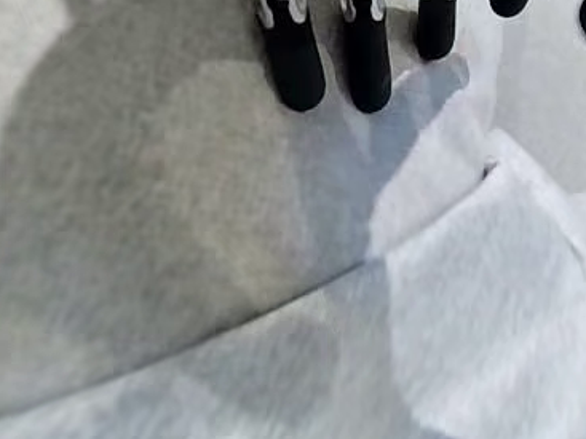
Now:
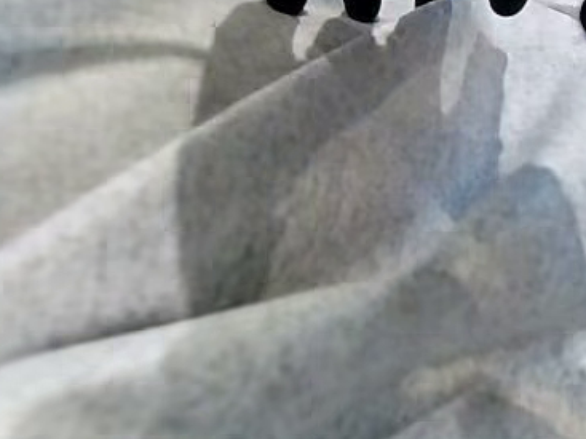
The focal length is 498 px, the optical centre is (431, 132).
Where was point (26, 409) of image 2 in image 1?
out of view
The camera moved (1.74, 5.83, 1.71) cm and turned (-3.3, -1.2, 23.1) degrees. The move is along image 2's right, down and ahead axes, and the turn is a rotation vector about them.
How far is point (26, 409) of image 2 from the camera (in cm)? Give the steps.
In image 1: out of view, so can't triangulate
Depth by eye ≈ 8.3 cm
